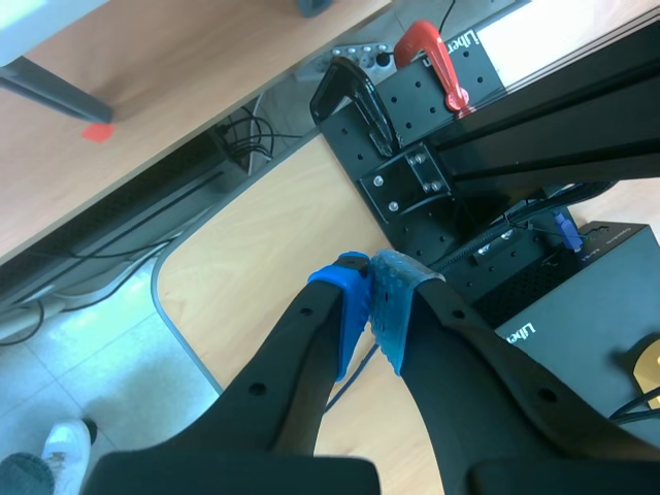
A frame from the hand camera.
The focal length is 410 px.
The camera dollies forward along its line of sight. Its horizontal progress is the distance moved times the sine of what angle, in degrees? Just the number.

5

